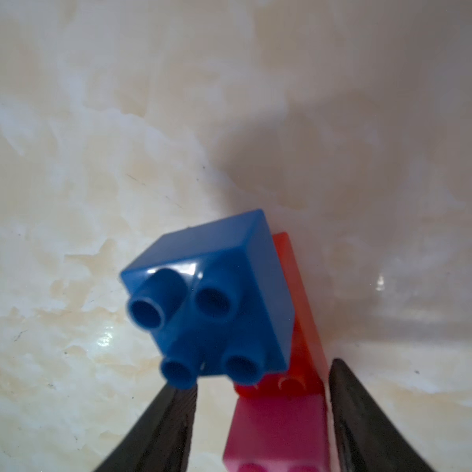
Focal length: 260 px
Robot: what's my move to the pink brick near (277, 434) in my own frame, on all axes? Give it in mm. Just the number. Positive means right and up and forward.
[+5, -7, -13]
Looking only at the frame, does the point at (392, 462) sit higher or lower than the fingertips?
lower
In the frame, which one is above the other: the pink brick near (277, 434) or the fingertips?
the fingertips
